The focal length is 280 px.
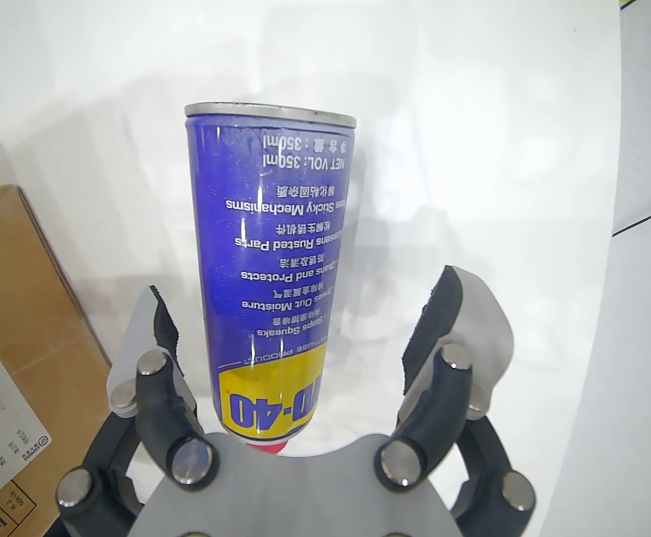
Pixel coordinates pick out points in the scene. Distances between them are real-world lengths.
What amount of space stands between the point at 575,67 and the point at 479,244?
8.7 centimetres

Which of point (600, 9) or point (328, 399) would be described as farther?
point (328, 399)

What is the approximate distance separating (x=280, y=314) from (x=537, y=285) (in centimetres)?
14.0

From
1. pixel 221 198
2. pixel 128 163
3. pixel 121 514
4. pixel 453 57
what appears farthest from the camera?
pixel 128 163

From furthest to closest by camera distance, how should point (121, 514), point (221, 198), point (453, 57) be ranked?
point (453, 57), point (221, 198), point (121, 514)

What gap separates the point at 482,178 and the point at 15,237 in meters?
0.321

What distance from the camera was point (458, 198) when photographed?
5.58 inches

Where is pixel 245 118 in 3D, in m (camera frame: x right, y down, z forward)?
(-0.023, -0.042, 0.077)

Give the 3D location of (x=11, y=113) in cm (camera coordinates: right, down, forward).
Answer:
(-21.5, -10.5, 16.2)

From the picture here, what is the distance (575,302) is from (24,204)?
377 millimetres

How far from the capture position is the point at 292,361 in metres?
0.110

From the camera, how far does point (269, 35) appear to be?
0.405 ft

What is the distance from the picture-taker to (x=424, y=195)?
0.144 m

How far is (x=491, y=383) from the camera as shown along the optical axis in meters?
0.080

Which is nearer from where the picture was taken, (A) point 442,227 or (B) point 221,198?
(B) point 221,198

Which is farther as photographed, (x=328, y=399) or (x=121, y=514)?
(x=328, y=399)

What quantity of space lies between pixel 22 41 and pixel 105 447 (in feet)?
0.786

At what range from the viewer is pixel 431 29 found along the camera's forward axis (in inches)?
4.46

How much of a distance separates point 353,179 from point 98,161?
0.165 m

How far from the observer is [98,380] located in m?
0.249

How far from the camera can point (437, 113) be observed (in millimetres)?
127

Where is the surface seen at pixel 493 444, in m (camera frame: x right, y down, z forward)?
(0.044, 0.046, 0.075)

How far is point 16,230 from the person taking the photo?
193mm
